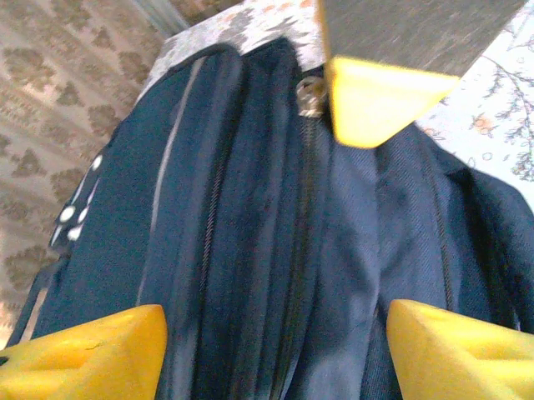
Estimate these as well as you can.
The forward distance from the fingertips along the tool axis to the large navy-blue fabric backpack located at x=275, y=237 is 3 cm.
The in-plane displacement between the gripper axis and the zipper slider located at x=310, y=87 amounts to 1 cm right and 6 cm up.
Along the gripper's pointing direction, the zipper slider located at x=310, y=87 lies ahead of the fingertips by 6 cm.
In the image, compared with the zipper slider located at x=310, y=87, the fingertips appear lower.
